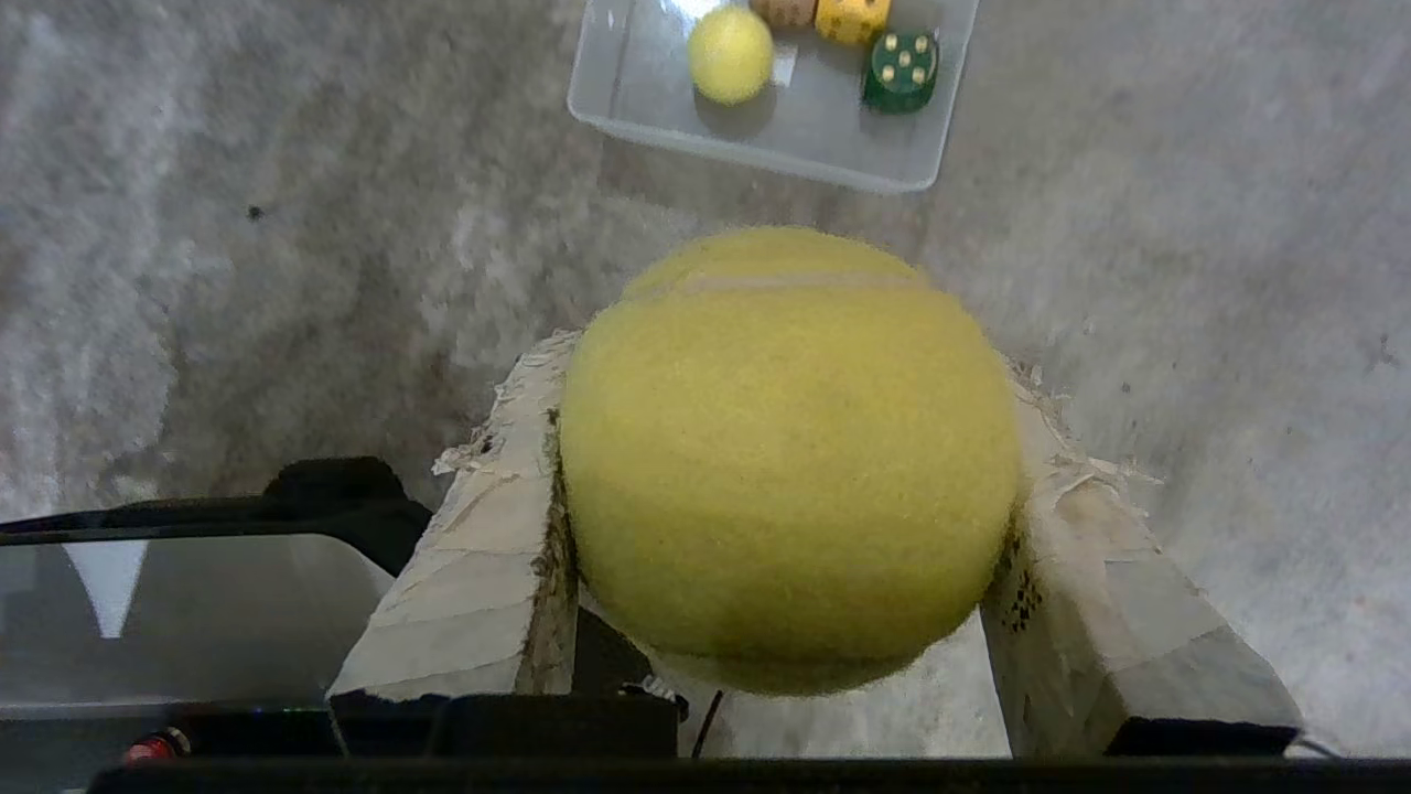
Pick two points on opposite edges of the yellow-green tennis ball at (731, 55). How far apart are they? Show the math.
Real size ≈ 6.1 cm
Endpoints: (688, 55), (772, 55)
Size in the image = 772 - 688 = 84 px
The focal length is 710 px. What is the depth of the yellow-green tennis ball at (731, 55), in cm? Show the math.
Distance = focal length · real size / size in the image = 710 · 6.1 / 84 = 51.6 cm
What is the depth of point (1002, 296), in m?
0.57
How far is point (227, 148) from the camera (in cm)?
59.5
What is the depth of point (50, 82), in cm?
60.0
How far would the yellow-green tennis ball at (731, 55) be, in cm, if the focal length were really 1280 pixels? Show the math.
Distance = focal length · real size / size in the image = 1280 · 6.1 / 84 = 93.0 cm
